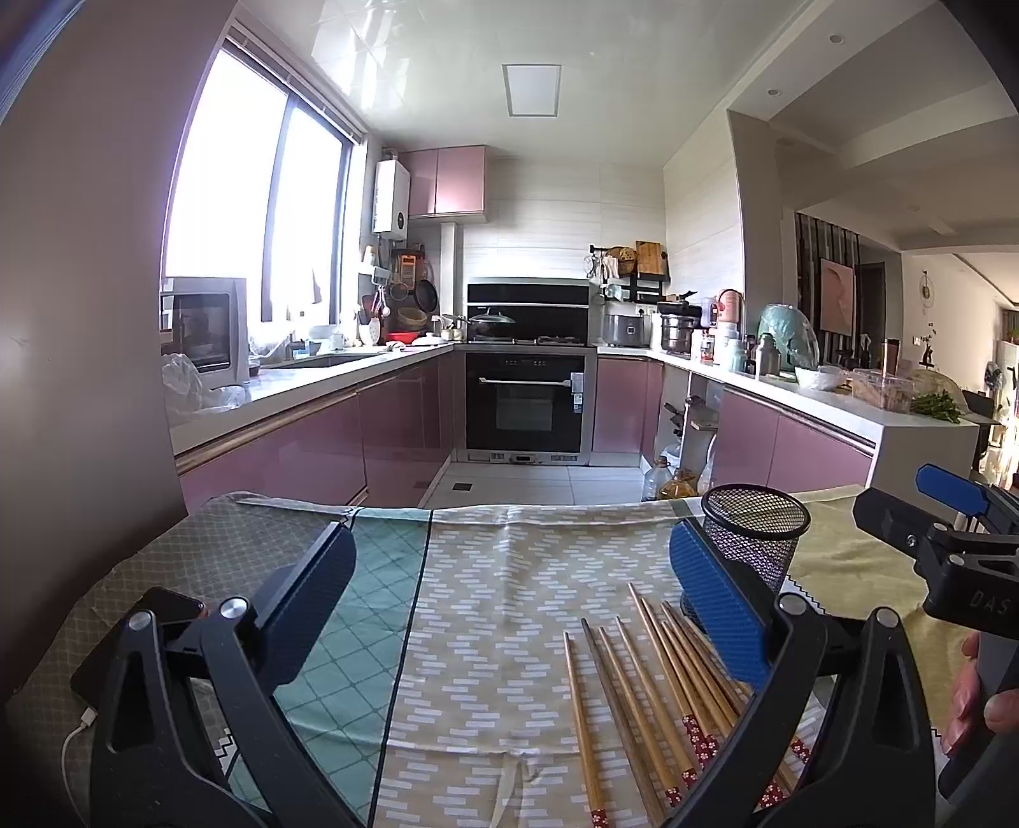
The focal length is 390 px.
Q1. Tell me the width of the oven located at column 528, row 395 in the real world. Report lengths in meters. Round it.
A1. 0.81 meters

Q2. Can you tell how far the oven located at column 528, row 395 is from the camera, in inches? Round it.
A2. 98 inches

